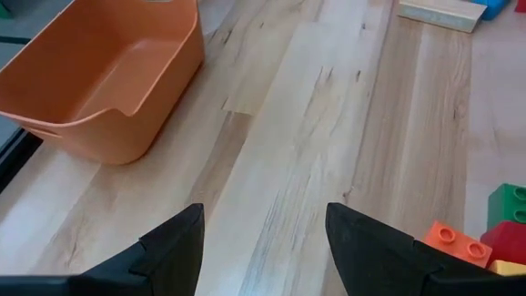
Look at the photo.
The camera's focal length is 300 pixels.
Aligning the fingers with the orange tub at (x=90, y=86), as seen in the wrist camera, takes a vertical move of 2.6 cm up.
Counting only the direction the gripper points, the green block at (x=506, y=200) is ahead of the jaw tips by 7.1 cm.
Measured left/right from the fingertips, the green block at (x=506, y=200) sits 16.0 cm right.
In this image, the orange tub sits on the gripper's left.
The axial distance from the jaws to the orange tub is 26.4 cm.
